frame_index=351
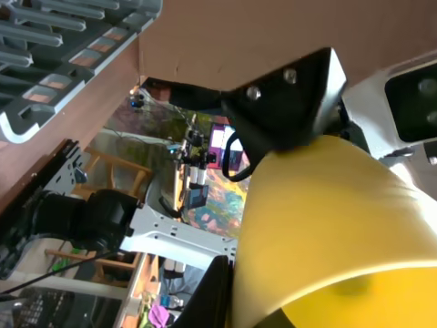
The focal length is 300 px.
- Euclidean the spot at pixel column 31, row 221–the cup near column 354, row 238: 50 centimeters
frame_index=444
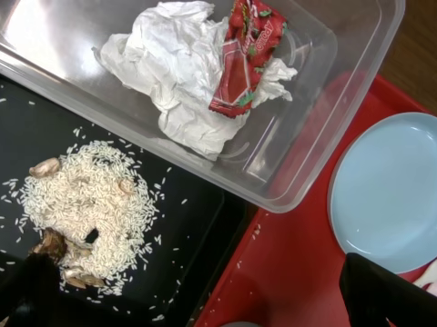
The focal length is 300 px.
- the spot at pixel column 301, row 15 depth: 30 centimeters
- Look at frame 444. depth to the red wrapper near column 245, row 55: 25 centimeters
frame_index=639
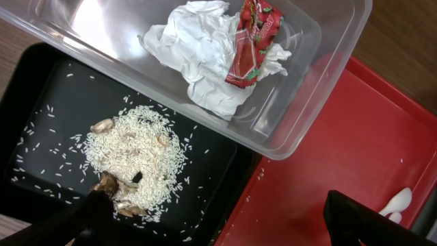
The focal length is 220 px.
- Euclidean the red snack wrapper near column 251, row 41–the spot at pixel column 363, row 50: 20 centimeters
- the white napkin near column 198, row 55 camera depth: 26 centimeters
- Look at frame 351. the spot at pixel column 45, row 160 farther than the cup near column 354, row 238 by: 44 centimeters
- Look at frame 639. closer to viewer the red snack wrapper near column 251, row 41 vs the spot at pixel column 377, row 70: the red snack wrapper near column 251, row 41
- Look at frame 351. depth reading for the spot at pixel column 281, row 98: 14 centimeters
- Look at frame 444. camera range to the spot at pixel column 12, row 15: 24 centimeters
